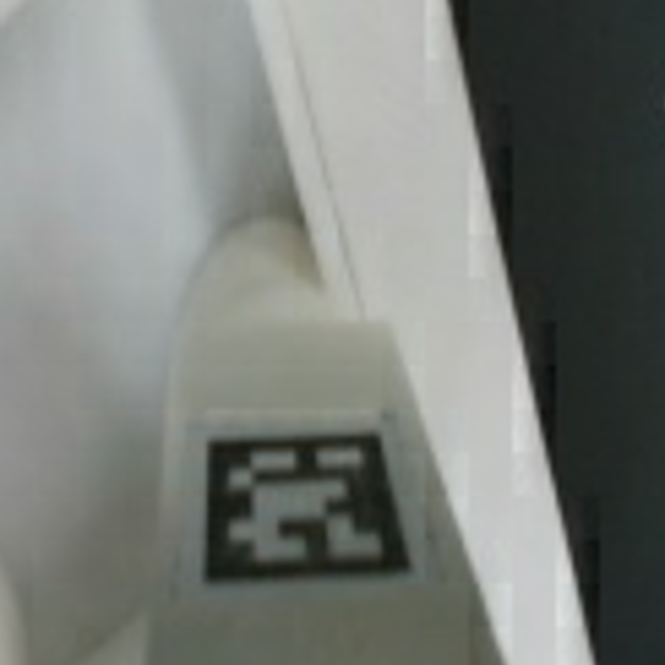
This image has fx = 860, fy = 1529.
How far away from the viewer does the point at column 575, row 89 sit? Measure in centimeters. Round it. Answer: Around 16cm.
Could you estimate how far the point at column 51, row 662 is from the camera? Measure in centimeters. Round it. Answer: Around 16cm.
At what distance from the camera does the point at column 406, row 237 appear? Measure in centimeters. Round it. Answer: Around 13cm.
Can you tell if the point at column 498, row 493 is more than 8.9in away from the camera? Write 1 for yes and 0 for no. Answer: 0
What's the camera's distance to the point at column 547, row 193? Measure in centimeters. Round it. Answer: Approximately 16cm.
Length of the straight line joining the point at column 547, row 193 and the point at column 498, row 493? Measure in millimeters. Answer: About 39mm, straight-line.
